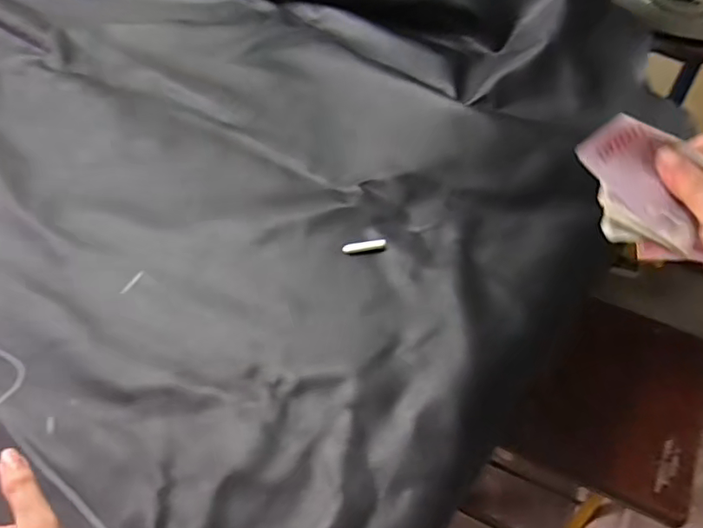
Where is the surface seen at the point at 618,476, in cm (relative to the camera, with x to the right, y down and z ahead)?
(38.8, 30.8, 78.9)

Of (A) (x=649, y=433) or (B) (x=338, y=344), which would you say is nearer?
(B) (x=338, y=344)

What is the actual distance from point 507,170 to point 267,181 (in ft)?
0.928

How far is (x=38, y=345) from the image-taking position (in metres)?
0.541

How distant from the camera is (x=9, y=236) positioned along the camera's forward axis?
0.606m

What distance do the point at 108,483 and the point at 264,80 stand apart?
52.6cm

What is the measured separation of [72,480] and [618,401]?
734 millimetres

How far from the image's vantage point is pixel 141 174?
2.173 ft

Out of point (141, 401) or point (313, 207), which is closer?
point (141, 401)

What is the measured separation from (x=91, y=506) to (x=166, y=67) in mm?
585

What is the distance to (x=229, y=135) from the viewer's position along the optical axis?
0.689 metres

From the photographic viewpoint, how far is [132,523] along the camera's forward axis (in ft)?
1.475

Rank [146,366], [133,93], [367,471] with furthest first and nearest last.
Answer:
[133,93]
[146,366]
[367,471]

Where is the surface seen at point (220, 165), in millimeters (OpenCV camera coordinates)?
(-159, -120, 662)

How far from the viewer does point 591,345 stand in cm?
85.6

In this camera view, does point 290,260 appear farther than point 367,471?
Yes

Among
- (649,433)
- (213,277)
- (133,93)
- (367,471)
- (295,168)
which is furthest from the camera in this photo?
(649,433)

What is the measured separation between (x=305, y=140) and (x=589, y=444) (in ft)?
1.991

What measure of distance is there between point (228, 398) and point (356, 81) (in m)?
0.438

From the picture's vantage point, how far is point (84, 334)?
547 millimetres

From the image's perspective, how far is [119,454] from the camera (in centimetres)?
47.7

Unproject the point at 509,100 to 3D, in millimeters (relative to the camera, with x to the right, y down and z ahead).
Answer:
(208, -216, 706)

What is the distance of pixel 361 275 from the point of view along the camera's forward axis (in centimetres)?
58.0
